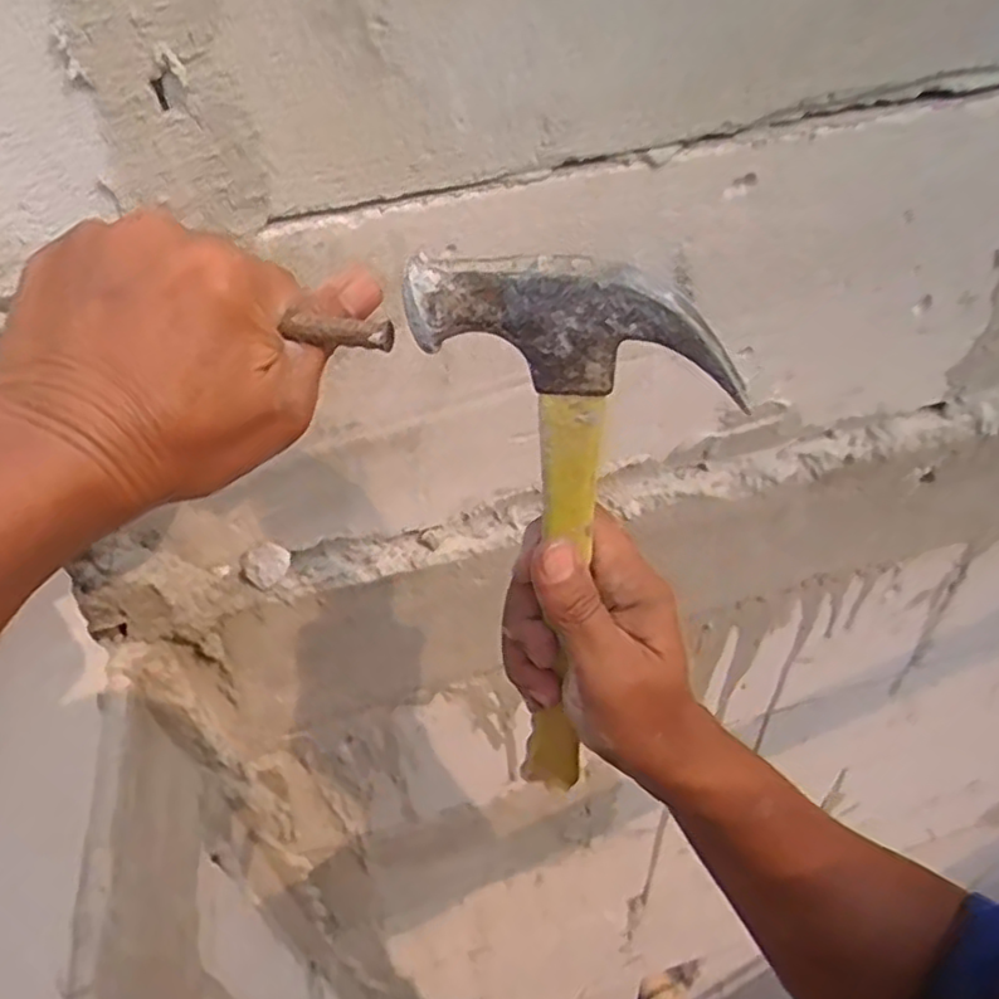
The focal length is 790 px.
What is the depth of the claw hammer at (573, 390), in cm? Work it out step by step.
Edge pixels: (426, 255), (563, 789)
True span across the view: about 23.1 cm
Apparent span = sqrt((563 - 426)^2 + (789 - 255)^2) = 551 px
Depth = focal length * true span / apparent span = 790 * 23.1 / 551 = 33.1 cm
